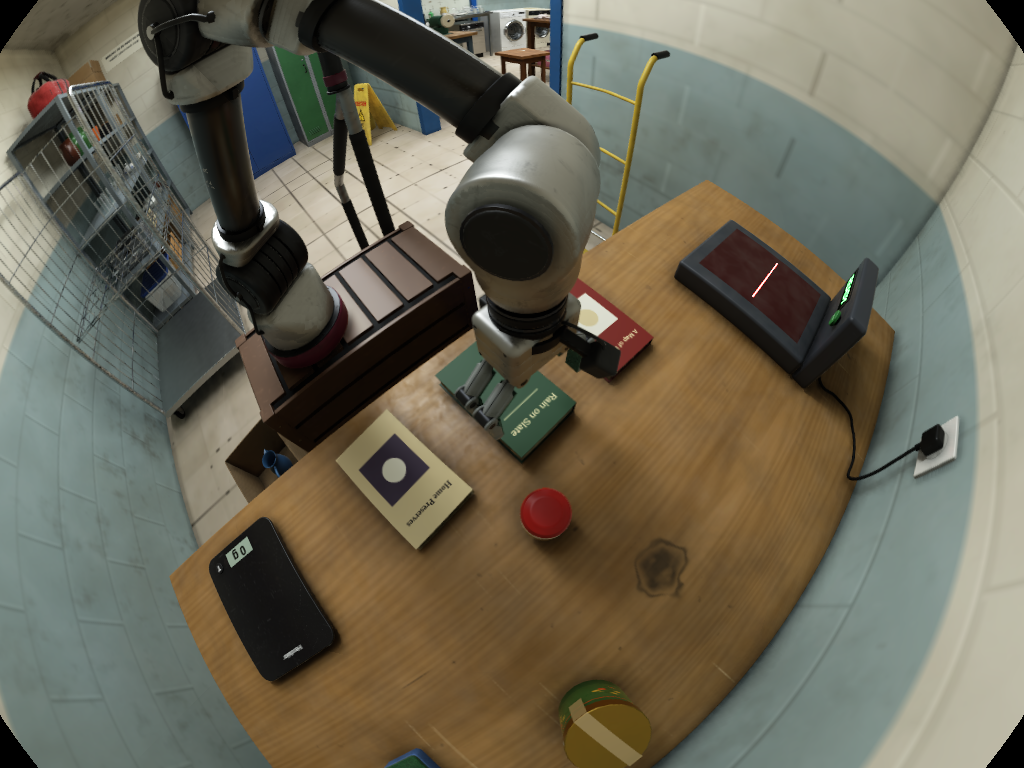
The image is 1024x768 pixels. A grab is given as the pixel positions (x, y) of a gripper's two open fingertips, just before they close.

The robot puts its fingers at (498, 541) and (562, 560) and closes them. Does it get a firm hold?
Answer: No

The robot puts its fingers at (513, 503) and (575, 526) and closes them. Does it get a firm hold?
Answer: Yes

